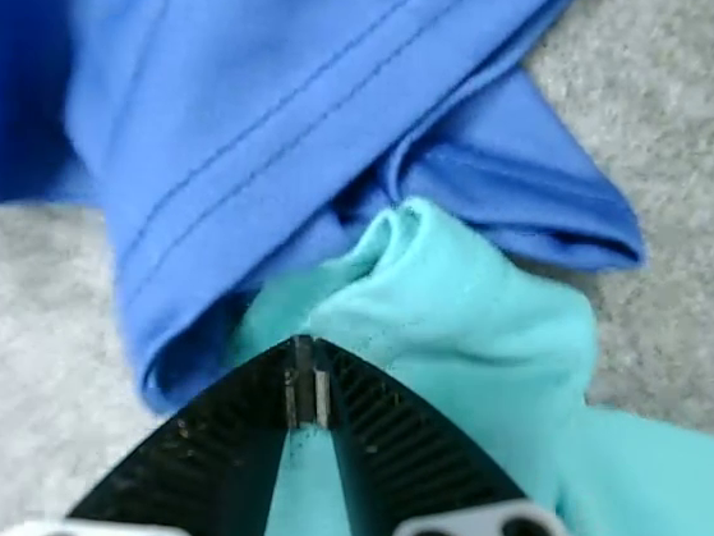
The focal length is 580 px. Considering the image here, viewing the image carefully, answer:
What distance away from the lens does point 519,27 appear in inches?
4.48

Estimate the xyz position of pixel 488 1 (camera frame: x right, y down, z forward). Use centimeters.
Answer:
(2.5, -5.0, 11.1)

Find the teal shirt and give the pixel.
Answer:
(452,329)

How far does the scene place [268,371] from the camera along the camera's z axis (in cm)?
11.6

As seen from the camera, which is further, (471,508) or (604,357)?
(604,357)

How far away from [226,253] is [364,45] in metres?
0.048

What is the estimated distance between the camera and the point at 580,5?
116 mm

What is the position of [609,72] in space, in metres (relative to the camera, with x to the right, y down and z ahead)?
(0.051, -0.039, 0.118)

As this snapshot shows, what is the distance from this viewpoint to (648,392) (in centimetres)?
13.3

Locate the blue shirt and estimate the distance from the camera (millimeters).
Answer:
(288,99), 111 millimeters

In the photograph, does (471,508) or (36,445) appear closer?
(471,508)

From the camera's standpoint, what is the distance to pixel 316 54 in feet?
0.366

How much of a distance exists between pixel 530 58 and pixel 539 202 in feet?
0.096

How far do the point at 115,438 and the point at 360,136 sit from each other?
0.095 meters

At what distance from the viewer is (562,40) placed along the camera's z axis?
11.7 cm

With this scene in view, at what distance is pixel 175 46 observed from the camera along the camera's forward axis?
0.348 ft

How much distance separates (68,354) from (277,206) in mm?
67

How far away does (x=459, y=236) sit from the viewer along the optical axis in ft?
0.370
